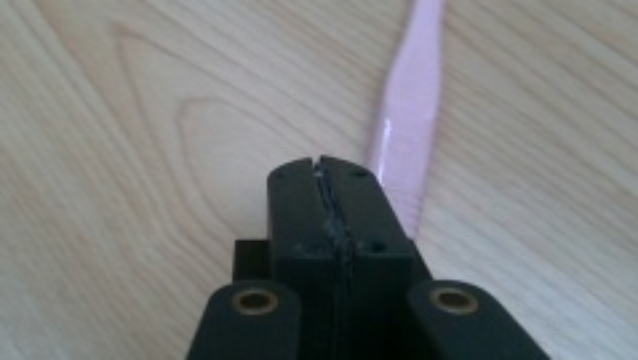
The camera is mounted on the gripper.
Question: I want to know how far the toothbrush at 415,81 is from the camera.
Answer: 13.4 centimeters, roughly.

Question: What's the distance from my viewpoint to the spot at 14,276?
Answer: Estimated at 12.1 centimeters.

Question: Camera-wise, the spot at 41,4 or the spot at 372,350, which is closer?
Answer: Should be the spot at 372,350.

Question: depth from camera for the spot at 436,236
Answer: It's 12.1 centimeters away.

